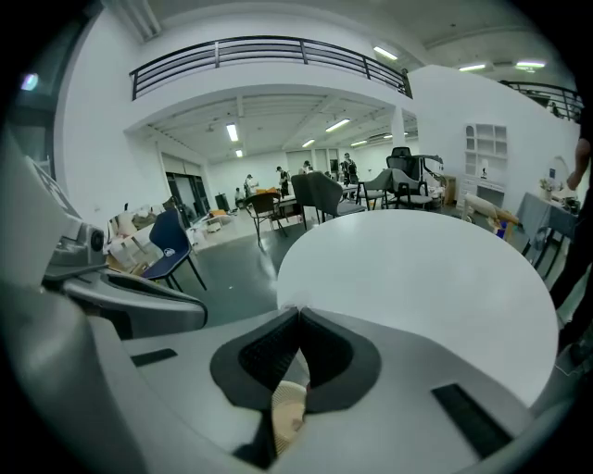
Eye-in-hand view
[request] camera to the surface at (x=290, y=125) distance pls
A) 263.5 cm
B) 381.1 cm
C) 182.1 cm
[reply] B
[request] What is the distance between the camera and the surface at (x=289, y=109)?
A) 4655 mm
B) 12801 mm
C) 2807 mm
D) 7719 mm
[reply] C
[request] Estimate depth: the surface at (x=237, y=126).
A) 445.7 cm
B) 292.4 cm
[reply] B
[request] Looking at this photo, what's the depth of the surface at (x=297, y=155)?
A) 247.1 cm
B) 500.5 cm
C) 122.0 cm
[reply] B
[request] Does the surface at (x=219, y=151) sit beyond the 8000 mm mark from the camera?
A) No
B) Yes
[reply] A
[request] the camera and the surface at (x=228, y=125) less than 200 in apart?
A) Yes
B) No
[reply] A
